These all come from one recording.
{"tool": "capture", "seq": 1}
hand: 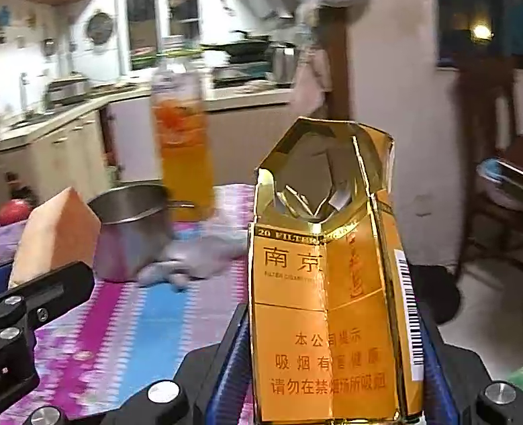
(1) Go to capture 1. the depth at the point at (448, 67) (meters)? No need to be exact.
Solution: Approx. 1.4m
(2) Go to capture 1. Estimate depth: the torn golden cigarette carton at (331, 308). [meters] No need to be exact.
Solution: Approx. 0.1m
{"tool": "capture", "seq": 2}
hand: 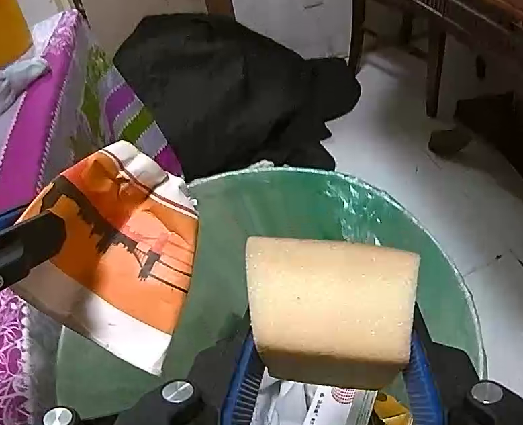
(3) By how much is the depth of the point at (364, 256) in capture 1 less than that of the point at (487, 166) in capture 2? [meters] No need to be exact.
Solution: 1.0m
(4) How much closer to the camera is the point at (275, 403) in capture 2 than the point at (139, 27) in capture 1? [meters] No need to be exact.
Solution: 3.0m
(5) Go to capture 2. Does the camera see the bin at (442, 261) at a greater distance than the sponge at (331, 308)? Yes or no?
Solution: Yes
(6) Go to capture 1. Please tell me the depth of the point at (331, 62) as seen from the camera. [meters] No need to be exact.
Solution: Approx. 1.4m
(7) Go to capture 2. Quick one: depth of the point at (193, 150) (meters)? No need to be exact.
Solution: Approx. 1.2m
